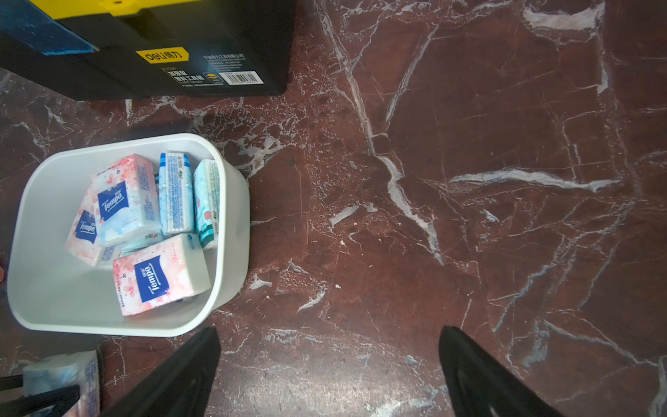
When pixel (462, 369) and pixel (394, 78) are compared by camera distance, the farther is pixel (394, 78).
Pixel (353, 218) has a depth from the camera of 23.9 cm.
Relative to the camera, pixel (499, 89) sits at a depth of 22.8 cm.
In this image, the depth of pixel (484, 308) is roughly 20.4 cm.
